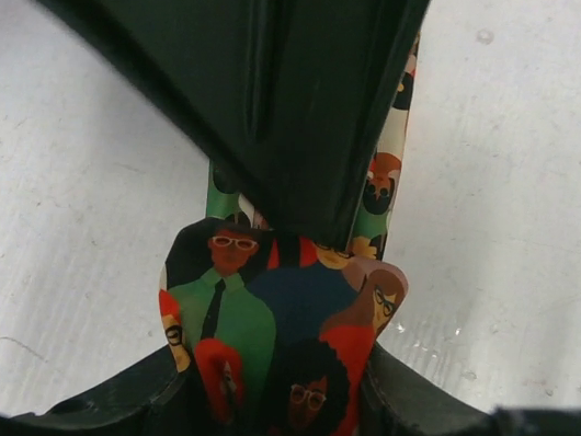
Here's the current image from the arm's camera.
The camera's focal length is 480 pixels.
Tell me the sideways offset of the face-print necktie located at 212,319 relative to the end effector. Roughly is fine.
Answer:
Left: 11mm
